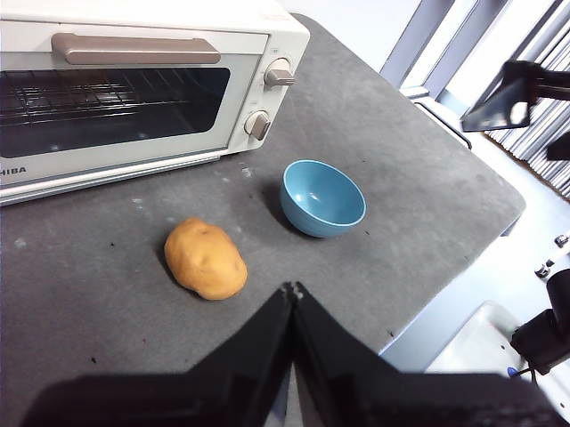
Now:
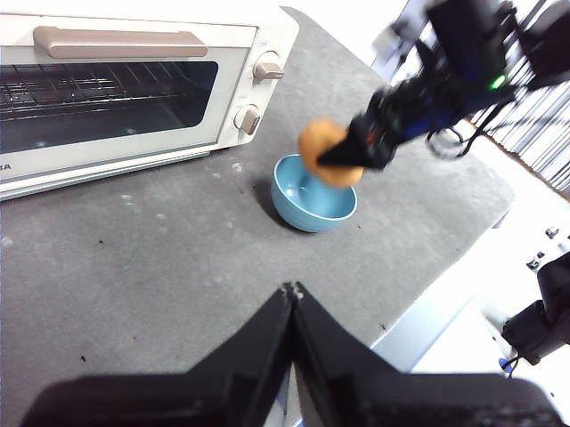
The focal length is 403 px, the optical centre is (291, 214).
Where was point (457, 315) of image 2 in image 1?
[465, 323]
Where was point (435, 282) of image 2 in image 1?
[444, 289]
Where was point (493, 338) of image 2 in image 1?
[502, 347]
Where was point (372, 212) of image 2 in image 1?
[381, 218]
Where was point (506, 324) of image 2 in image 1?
[515, 332]
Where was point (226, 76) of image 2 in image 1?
[238, 83]
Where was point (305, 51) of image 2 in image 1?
[315, 57]
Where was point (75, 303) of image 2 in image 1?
[86, 305]
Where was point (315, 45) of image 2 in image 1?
[325, 52]
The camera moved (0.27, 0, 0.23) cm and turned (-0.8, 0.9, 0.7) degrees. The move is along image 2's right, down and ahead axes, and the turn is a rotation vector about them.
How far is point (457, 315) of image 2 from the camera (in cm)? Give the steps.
Same point in image 1: (465, 323)
Lens distortion: small
Without the rotation = (465, 323) rotated by (0.8, -0.9, -0.7) degrees = (458, 314)
Shift in x = 458 − 457 = 1 px, too small to triangulate
Estimated depth ≈ 54.7 cm
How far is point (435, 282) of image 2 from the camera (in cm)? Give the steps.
Same point in image 1: (444, 289)
Lens distortion: small
Without the rotation = (444, 289) rotated by (0.8, -0.9, -0.7) degrees = (437, 281)
Shift in x = 437 − 435 = 2 px, too small to triangulate
Estimated depth ≈ 58.2 cm
